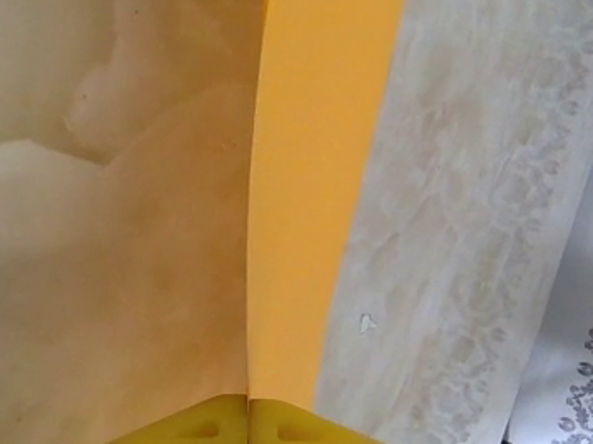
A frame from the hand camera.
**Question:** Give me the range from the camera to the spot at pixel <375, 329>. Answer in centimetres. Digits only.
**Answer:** 22.6

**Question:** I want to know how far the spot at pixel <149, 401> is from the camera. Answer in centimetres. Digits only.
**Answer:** 12.5

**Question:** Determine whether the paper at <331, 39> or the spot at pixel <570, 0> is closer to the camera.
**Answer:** paper at <331, 39>

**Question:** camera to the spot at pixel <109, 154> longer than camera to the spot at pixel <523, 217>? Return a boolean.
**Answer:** false

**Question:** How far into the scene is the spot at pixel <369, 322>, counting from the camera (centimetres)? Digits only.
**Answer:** 21.9

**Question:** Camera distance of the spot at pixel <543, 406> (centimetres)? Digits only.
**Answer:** 67.1

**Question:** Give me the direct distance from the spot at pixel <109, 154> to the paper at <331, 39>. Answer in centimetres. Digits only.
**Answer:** 6.1

